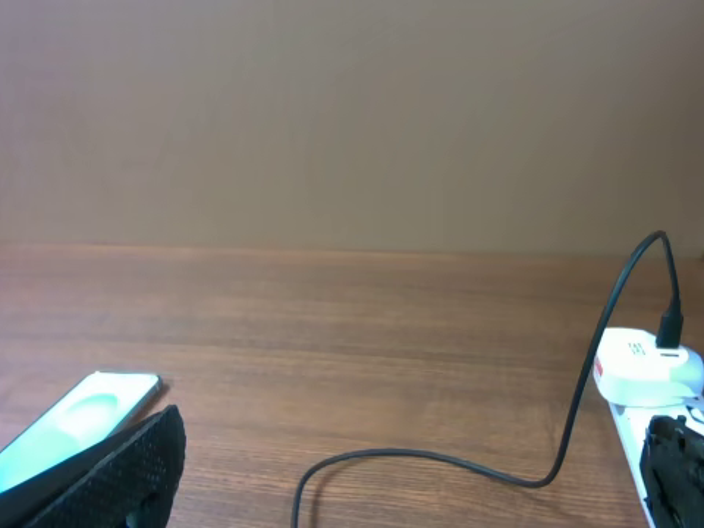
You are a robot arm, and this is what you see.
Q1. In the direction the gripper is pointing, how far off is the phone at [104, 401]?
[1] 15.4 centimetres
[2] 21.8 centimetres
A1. 2

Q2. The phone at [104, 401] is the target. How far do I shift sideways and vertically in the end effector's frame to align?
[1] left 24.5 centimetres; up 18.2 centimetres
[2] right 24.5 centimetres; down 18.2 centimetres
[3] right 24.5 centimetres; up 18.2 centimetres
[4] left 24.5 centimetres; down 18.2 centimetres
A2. 4

